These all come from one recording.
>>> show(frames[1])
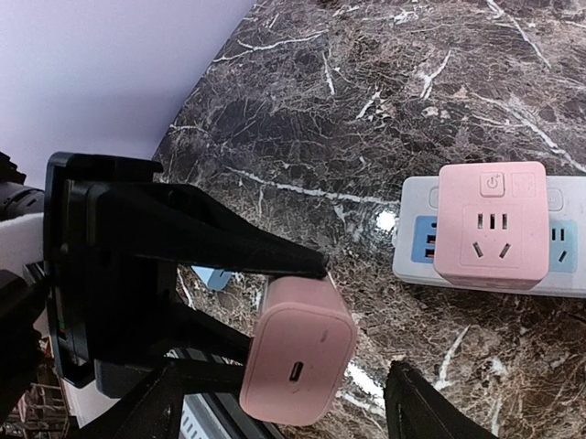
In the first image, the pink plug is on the right.
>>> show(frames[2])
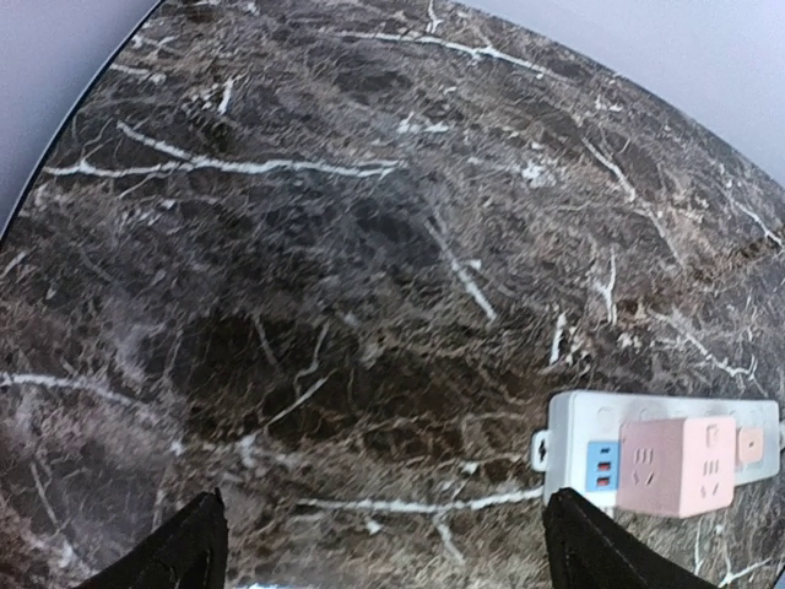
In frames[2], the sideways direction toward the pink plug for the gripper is right.
